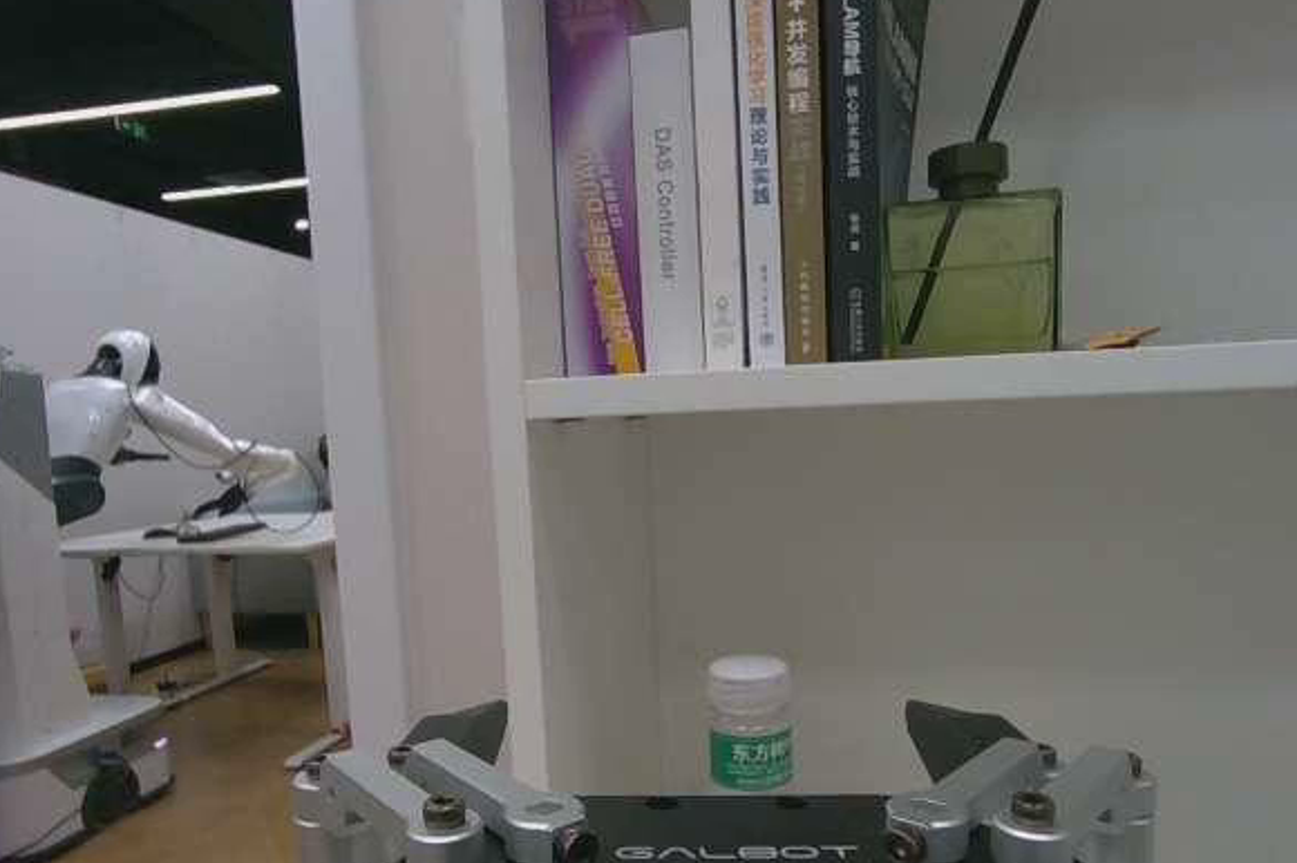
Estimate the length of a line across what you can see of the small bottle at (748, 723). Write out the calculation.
True size ~ 3.8 cm
Edges: (712, 723), (790, 723)
Size in pixels = 790 - 712 = 78 px
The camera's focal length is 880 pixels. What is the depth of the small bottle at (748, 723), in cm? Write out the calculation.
Depth = focal length * true size / size in pixels = 880 * 3.8 / 78 = 42.9 cm
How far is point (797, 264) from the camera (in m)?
0.413
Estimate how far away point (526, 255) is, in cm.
40.1
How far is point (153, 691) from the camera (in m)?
3.456
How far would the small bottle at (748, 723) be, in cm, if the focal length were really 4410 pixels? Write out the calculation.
Depth = focal length * true size / size in pixels = 4410 * 3.8 / 78 = 214.8 cm
